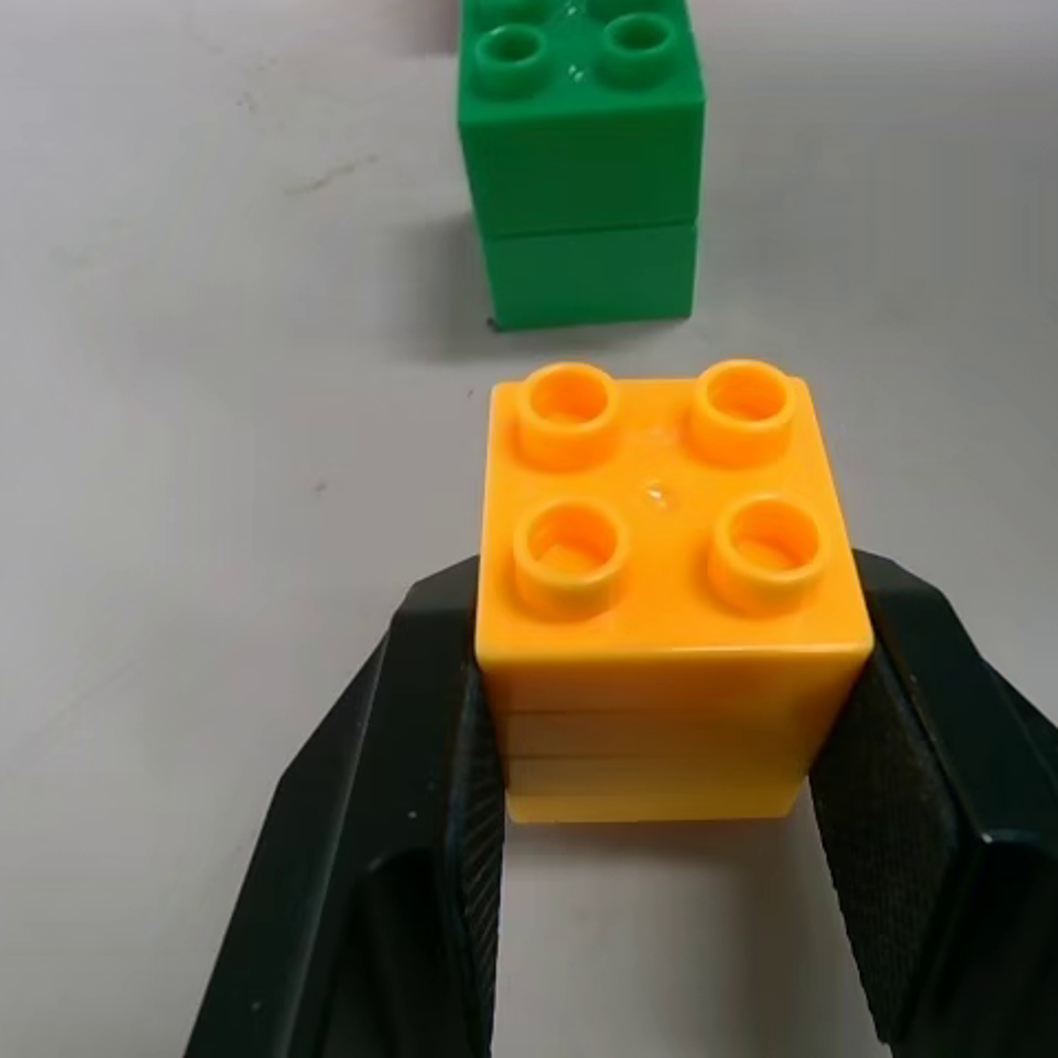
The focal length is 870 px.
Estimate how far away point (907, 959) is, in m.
0.07
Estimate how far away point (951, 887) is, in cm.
6.0
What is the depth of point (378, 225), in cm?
16.9
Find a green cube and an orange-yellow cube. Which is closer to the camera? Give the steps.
Green cube: pixel (583, 155), depth ~ 11.8 cm
Orange-yellow cube: pixel (666, 583), depth ~ 7.4 cm
Comparison: 7.4 < 11.8
Closer to the camera: orange-yellow cube
